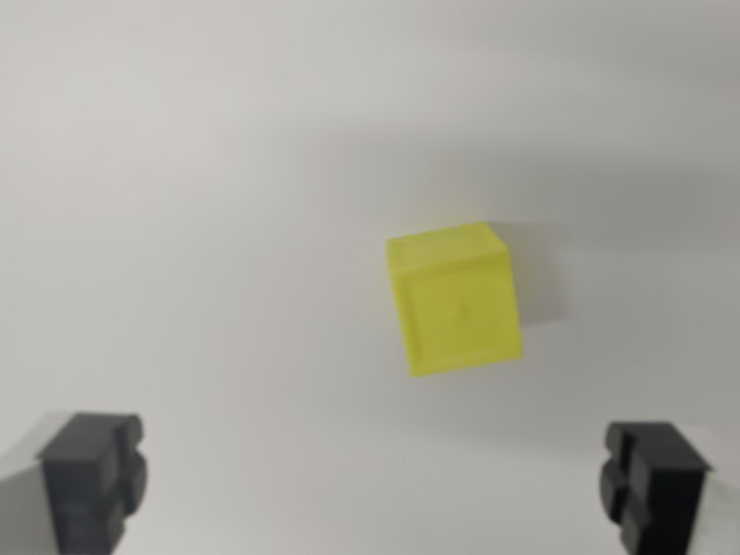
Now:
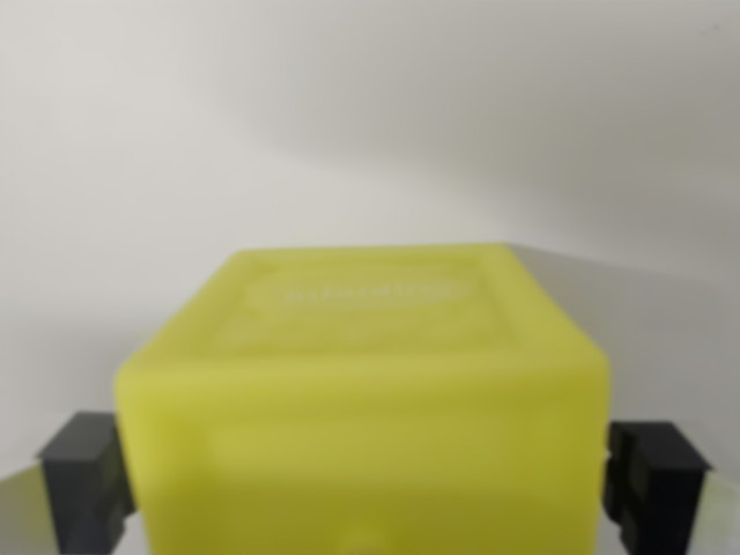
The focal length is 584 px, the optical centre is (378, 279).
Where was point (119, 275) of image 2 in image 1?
[347, 256]
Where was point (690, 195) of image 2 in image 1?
[552, 192]
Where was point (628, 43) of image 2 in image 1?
[518, 144]
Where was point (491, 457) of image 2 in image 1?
[488, 278]
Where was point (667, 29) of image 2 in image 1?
[531, 137]
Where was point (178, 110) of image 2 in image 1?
[364, 193]
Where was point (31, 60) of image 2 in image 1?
[311, 184]
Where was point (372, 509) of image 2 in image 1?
[459, 297]
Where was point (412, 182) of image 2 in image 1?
[450, 204]
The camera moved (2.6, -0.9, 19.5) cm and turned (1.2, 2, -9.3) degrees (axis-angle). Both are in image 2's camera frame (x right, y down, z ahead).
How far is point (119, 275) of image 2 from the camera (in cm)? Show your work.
Same point in image 1: (347, 256)
Lens distortion: small
Without the rotation = (347, 256) rotated by (-1.2, -2, 9.3) degrees = (330, 262)
Shift in x = 330 - 119 = 211 px
Pixels from centre = 330 - 378 = -48 px
Depth = (focal length * move right - pixels from centre * move ahead) / shift = (584 * 2.6 - (-48) * 19.5) / 211 = (1518.4 - (-936)) / 211 = 2454.4 / 211 = 11.6 cm
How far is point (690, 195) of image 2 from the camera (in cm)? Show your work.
Same point in image 1: (552, 192)
Lens distortion: small
Without the rotation = (552, 192) rotated by (-1.2, -2, 9.3) degrees = (540, 232)
Shift in x = 540 - 690 = -150 px
Pixels from centre = 540 - 378 = 162 px
Depth = (focal length * move right - pixels from centre * move ahead) / shift = (584 * 2.6 - 162 * 19.5) / (-150) = (1518.4 - 3159) / (-150) = -1640.6 / (-150) = 10.9 cm
